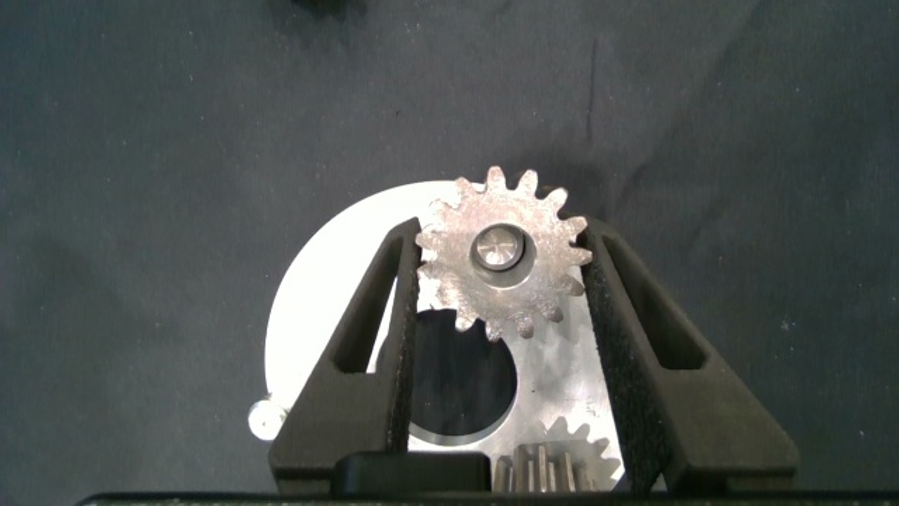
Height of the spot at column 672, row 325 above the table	6.7 cm
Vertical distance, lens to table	15.8 cm
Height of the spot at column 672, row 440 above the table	9.1 cm
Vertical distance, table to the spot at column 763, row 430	8.8 cm
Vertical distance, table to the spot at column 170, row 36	0.0 cm
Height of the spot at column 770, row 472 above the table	9.3 cm
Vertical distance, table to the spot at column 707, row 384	8.2 cm
